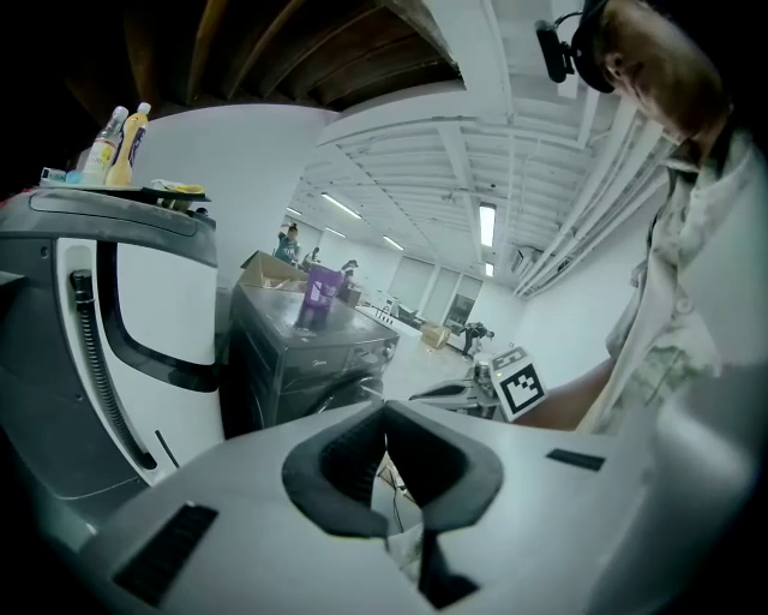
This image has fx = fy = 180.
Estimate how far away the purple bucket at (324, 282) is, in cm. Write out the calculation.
True size ≈ 14.2 cm
Edge pixels: (307, 283), (337, 293)
Size in the image = √((337 - 307)² + (293 - 283)²) = 32 px
Distance = focal length × true size / size in the image = 180 × 14.2 / 32 = 79.9 cm
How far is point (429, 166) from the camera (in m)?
2.00
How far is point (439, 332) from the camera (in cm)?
496.4
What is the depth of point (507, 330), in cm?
437.1
